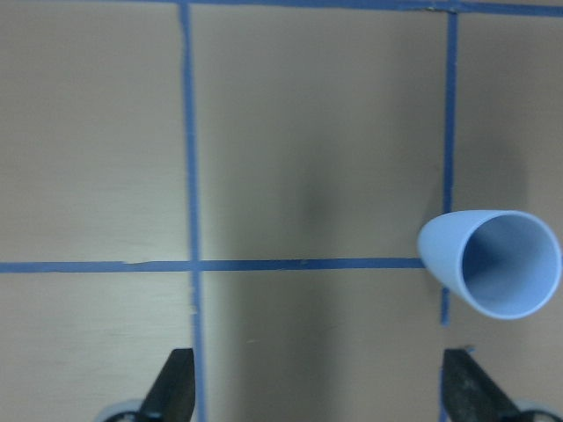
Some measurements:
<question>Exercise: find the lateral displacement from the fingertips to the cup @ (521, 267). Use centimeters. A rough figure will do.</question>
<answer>Right: 18 cm</answer>
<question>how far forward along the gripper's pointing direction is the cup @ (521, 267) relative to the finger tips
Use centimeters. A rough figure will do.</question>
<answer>Around 18 cm</answer>
